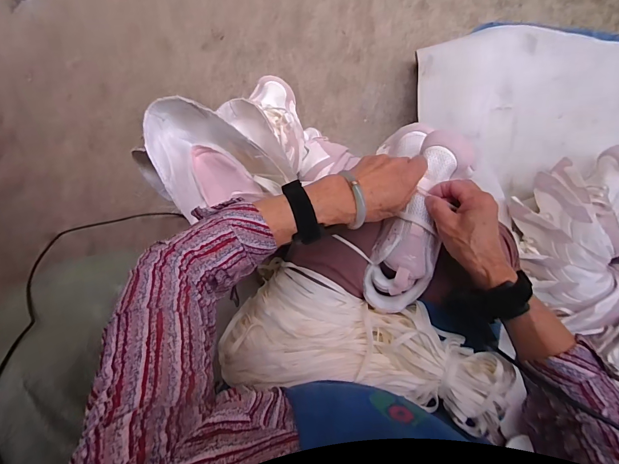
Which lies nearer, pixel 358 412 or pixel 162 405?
pixel 162 405

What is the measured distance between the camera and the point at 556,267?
709 millimetres

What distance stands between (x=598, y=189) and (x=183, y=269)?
81.6cm

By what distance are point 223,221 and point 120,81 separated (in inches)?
33.11

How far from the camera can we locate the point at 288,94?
74.5cm

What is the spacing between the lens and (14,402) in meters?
0.50

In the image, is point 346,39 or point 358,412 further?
point 346,39

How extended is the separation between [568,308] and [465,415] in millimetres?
459

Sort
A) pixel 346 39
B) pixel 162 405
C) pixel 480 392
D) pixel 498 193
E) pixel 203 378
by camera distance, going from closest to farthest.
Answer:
pixel 162 405
pixel 203 378
pixel 480 392
pixel 498 193
pixel 346 39

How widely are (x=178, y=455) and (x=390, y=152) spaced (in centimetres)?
48.4

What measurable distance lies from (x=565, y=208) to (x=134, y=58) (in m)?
1.10

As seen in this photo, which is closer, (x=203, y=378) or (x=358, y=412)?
(x=203, y=378)

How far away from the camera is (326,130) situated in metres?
0.91

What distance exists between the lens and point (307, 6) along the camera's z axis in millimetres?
920

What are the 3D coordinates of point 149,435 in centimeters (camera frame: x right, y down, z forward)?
(-10.0, 12.7, 22.0)

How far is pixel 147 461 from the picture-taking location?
20.8cm

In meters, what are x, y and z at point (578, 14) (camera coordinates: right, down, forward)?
(0.664, -0.539, 0.871)

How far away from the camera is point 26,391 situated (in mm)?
507

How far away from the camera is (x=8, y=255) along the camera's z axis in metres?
0.98

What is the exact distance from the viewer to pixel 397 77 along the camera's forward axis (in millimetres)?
898

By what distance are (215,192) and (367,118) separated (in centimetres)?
52.2

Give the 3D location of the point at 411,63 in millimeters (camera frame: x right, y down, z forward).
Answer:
(259, -426, 890)

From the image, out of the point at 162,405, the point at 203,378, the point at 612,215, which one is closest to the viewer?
the point at 162,405
